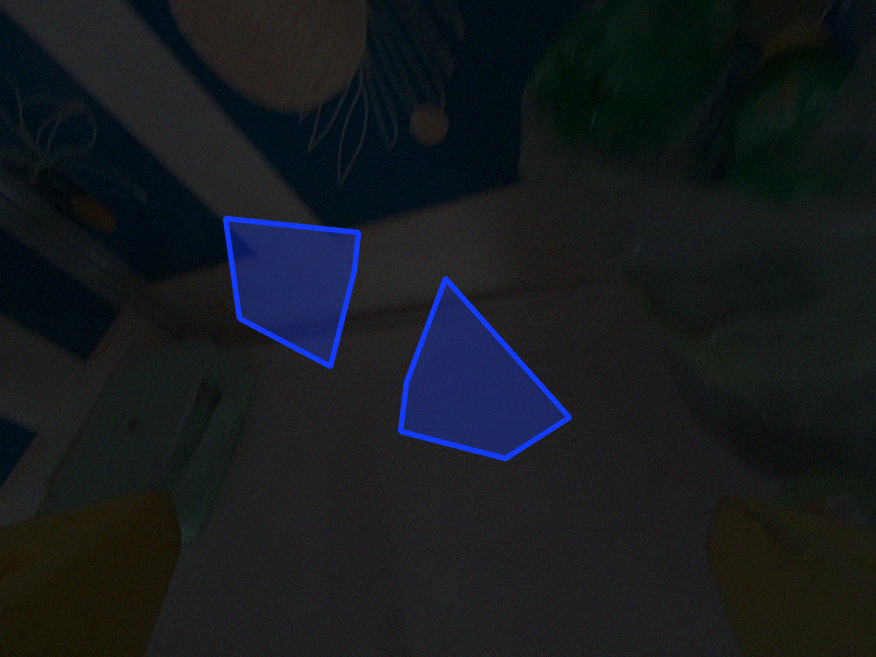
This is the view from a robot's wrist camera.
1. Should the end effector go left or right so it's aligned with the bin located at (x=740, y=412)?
Right.
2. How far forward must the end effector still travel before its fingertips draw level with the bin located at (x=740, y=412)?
18.4 cm.
